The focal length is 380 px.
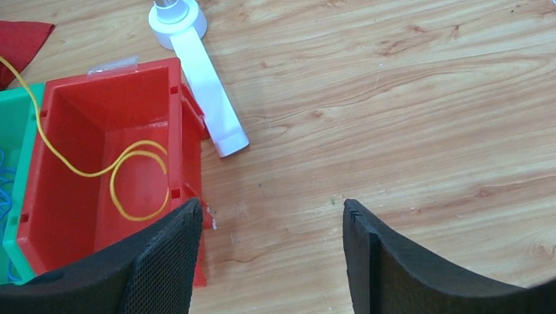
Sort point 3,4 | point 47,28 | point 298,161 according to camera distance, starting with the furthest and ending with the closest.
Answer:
point 3,4
point 47,28
point 298,161

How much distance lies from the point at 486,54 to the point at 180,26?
12.18 inches

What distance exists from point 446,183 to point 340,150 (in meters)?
0.09

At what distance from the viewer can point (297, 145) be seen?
355 millimetres

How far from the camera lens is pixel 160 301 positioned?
100 millimetres

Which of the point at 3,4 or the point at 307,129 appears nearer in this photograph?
the point at 307,129

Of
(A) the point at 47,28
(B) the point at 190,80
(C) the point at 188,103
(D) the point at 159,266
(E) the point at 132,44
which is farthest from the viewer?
(A) the point at 47,28

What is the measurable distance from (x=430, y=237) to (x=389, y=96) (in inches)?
5.37

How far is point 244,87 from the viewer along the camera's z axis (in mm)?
393

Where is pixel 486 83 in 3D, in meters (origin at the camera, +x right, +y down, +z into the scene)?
(0.195, -0.069, 0.350)

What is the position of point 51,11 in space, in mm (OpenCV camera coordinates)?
(-288, -186, 492)

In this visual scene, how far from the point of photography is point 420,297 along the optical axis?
62mm

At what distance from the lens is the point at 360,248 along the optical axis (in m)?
0.11

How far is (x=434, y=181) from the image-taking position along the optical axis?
0.32m

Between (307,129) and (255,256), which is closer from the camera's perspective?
(255,256)

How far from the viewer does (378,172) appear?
33.1cm

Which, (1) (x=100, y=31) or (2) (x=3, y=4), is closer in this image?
(1) (x=100, y=31)

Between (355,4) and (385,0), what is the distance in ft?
0.11

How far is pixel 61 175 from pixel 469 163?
0.34 metres

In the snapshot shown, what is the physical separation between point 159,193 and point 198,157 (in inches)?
1.96

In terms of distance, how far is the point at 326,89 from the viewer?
14.80 inches

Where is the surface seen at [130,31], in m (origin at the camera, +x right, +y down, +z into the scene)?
(-0.173, -0.147, 0.453)

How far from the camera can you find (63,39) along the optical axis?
46.7cm
